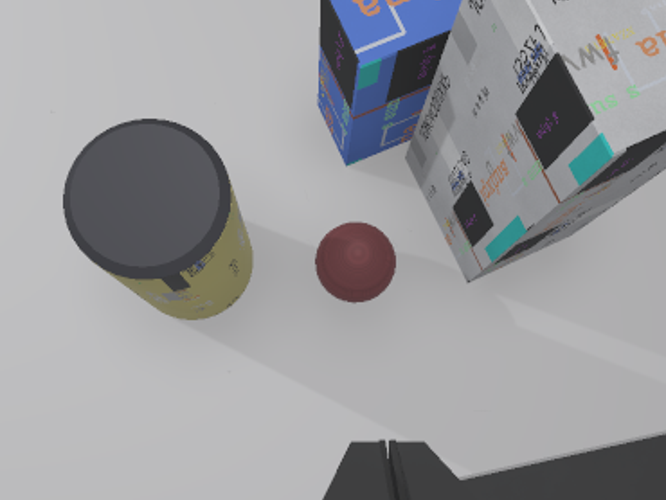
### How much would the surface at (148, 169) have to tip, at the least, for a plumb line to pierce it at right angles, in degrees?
0

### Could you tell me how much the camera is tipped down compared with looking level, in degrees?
76

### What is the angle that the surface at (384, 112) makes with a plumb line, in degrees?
0

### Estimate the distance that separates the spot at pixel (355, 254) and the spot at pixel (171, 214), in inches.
4.3

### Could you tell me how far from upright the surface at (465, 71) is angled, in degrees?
0

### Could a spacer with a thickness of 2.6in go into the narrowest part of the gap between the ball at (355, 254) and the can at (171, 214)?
No

